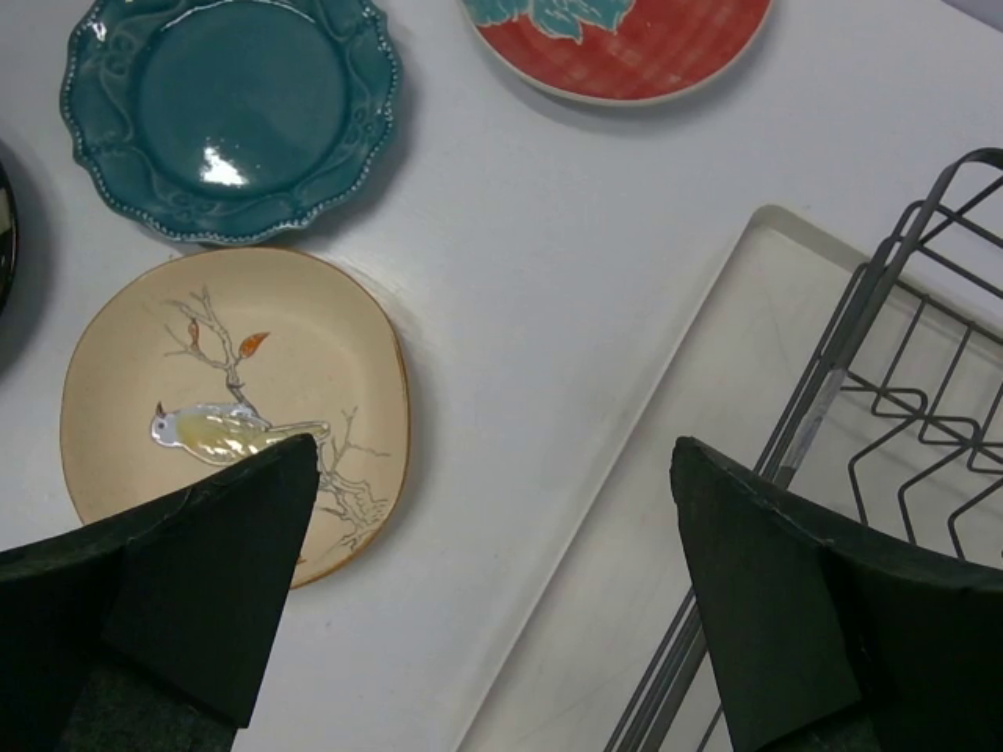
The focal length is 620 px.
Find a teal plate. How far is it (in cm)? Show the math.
Position in the image: (224, 118)
Edge pixels: (66, 122), (394, 122)
Apparent size = 394 - 66 = 328 px
Real size ~ 19.7 cm
Depth = focal length * real size / apparent size = 620 * 19.7 / 328 = 37.2 cm
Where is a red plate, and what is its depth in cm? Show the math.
Position in the image: (643, 54)
Edge pixels: (494, 52), (742, 52)
Apparent size = 742 - 494 = 248 px
Real size ~ 15.6 cm
Depth = focal length * real size / apparent size = 620 * 15.6 / 248 = 39.0 cm
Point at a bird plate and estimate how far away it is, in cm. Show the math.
Position in the image: (235, 351)
Edge pixels: (75, 352), (408, 454)
Apparent size = sqrt((408 - 75)**2 + (454 - 352)**2) = 348 px
Real size ~ 20.0 cm
Depth = focal length * real size / apparent size = 620 * 20.0 / 348 = 35.6 cm
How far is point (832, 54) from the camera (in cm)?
41.5
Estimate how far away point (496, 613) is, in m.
0.366
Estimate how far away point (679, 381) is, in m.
0.370
